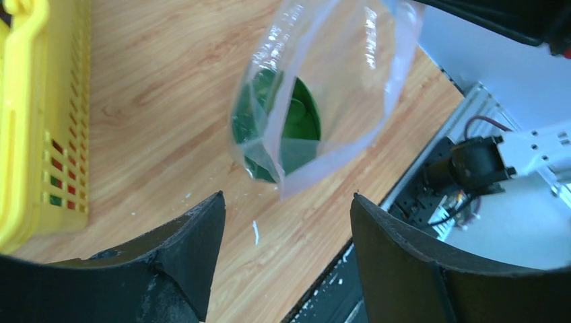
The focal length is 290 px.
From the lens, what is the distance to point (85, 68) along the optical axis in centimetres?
35.5

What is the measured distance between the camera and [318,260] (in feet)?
1.427

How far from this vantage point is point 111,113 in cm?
39.4

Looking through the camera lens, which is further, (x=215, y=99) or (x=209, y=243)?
(x=215, y=99)

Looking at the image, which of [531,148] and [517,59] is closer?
[531,148]

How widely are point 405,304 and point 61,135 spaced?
0.294 meters

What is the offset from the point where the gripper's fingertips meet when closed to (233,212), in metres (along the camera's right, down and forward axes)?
(-0.079, 0.052, 0.263)

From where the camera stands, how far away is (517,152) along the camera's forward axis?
39.3cm

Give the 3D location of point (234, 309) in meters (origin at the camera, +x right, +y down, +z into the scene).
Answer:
(-0.073, 0.190, 0.379)

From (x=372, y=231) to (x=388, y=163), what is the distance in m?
0.447

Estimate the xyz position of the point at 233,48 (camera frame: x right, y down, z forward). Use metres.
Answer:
(-0.095, -0.194, 0.487)

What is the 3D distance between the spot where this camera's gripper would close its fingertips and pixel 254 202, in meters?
0.284

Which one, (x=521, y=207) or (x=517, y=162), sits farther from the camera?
(x=521, y=207)

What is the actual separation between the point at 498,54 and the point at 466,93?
96 millimetres

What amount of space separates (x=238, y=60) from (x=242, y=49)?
0.082ft

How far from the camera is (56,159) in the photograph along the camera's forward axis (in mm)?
235

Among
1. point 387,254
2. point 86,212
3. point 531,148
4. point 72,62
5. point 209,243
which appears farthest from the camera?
point 531,148

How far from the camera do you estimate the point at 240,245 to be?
1.323ft

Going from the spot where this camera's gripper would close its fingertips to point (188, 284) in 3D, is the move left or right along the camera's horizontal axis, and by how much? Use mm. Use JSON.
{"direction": "left", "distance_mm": 31}

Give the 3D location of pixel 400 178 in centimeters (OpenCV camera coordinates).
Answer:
(20.1, 2.7, 53.2)

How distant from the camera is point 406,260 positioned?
7.9cm

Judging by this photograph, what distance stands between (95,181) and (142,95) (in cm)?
13.5

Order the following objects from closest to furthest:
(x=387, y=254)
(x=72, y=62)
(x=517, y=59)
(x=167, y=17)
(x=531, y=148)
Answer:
(x=387, y=254)
(x=72, y=62)
(x=531, y=148)
(x=167, y=17)
(x=517, y=59)

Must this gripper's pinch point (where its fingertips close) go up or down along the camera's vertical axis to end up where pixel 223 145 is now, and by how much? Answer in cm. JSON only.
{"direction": "up", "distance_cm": 4.6}

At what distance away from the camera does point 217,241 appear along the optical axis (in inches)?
5.13

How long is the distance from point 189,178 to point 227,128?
9.6 centimetres

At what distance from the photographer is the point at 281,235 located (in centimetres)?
42.6
